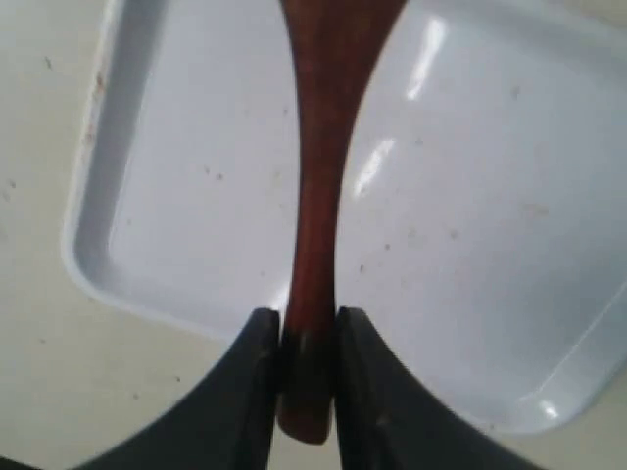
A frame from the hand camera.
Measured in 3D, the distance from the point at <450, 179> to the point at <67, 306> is 7.7 inches.
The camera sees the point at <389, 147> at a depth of 7.8 inches.
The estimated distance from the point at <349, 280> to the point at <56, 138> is 5.6 inches.
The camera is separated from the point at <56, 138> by 8.2 inches.
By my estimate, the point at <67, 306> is 9.7 inches from the camera.
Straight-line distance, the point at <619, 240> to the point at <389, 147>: 4.2 inches.
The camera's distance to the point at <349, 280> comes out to 8.9 inches.
